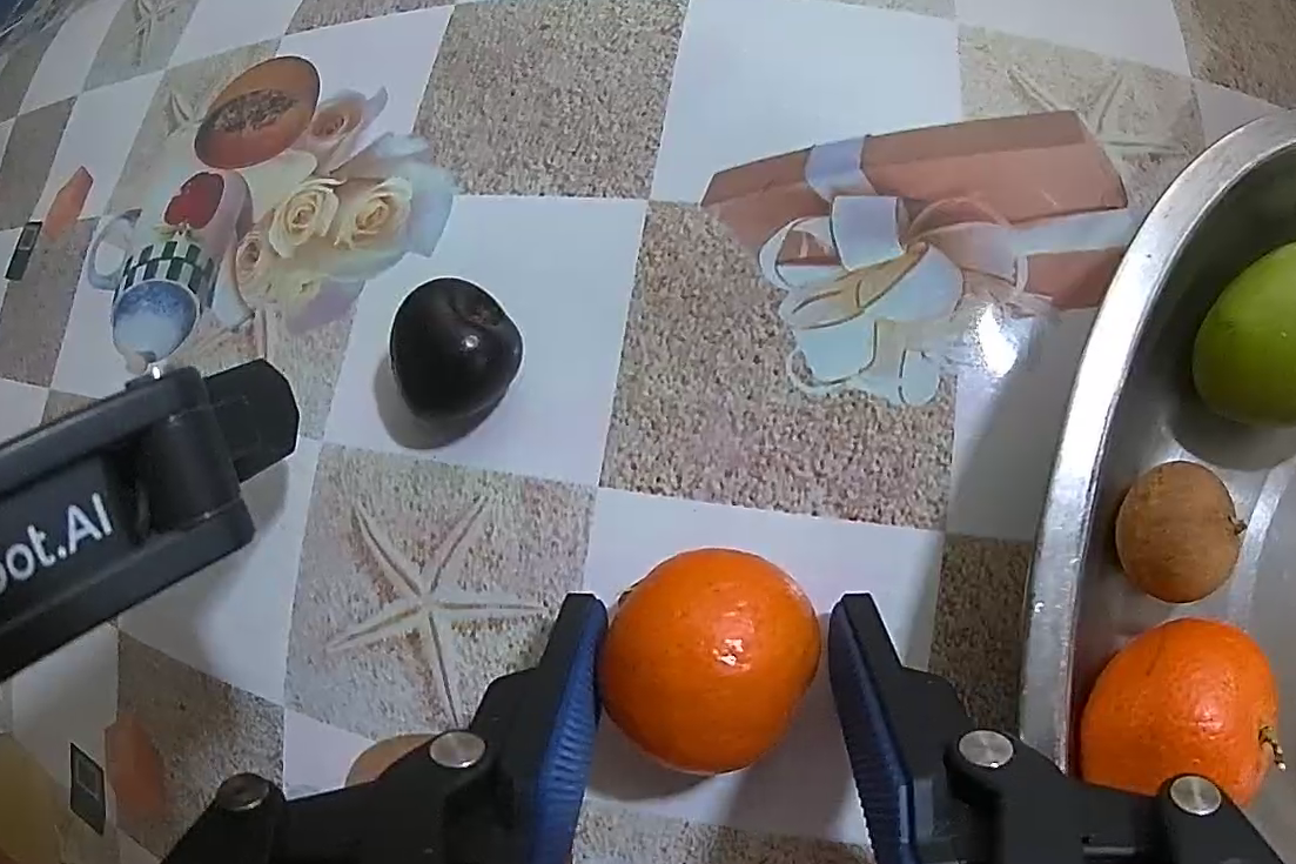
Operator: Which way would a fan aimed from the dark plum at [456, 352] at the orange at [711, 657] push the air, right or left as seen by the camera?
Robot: Right
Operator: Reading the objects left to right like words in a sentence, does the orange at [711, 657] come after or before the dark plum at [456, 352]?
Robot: After
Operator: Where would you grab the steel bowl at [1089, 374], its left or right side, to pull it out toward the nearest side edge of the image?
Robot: Right
